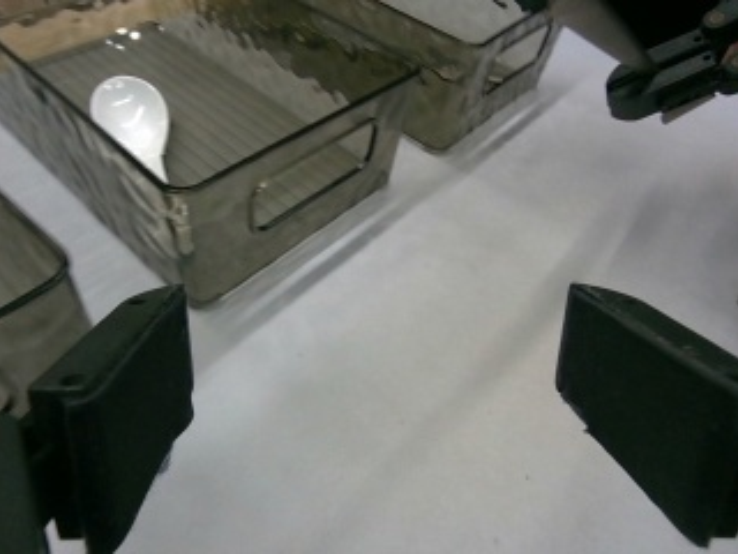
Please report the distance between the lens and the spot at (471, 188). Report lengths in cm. 32.3 cm.
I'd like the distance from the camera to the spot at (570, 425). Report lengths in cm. 22.9 cm.
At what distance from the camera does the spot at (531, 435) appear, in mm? 222 mm.
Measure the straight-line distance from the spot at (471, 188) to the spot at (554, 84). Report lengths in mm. 174 mm.
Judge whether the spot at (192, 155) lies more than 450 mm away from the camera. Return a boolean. False
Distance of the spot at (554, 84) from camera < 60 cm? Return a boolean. True
